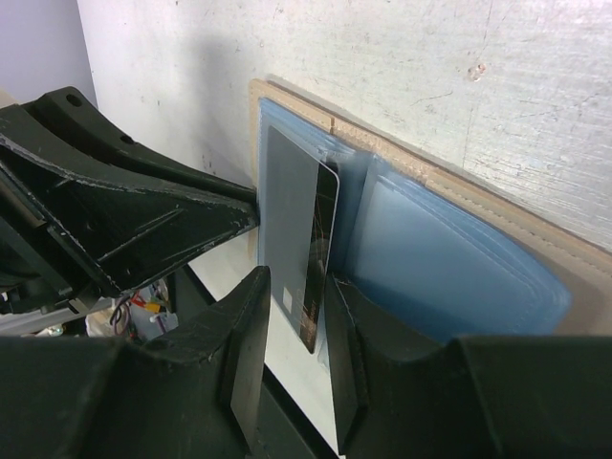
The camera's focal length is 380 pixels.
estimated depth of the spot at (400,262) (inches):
4.7
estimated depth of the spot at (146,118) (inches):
14.1
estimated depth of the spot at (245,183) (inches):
8.3
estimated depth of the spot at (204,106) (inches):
9.3
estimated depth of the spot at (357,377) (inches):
2.6
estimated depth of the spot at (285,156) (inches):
6.0
